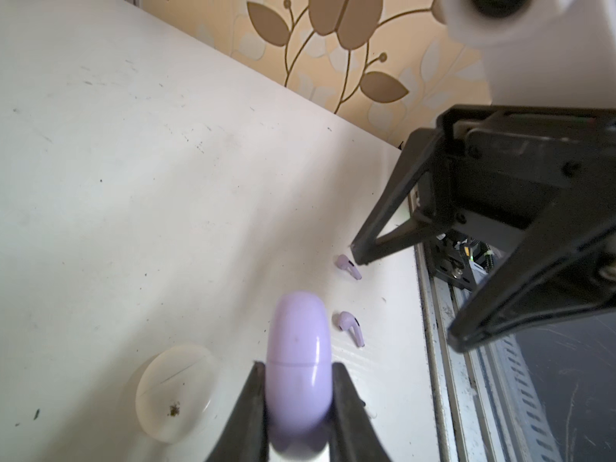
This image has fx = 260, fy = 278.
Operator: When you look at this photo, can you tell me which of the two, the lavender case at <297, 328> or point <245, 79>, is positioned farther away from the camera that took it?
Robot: Point <245, 79>.
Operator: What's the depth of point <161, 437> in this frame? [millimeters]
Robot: Roughly 139mm.
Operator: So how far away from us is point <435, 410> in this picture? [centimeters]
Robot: Roughly 22.9cm.
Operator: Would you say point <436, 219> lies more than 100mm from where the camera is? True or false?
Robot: True.
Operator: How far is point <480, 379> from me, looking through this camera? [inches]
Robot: Roughly 10.4in.
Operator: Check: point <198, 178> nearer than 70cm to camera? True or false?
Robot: True.
